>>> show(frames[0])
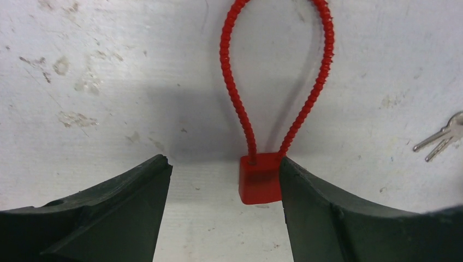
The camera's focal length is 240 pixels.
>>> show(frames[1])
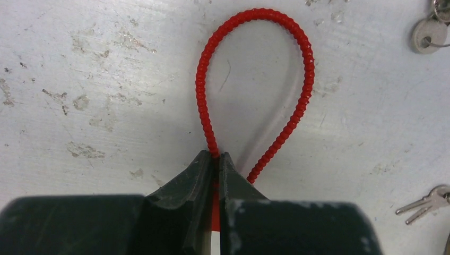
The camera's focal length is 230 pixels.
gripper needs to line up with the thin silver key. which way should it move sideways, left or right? right
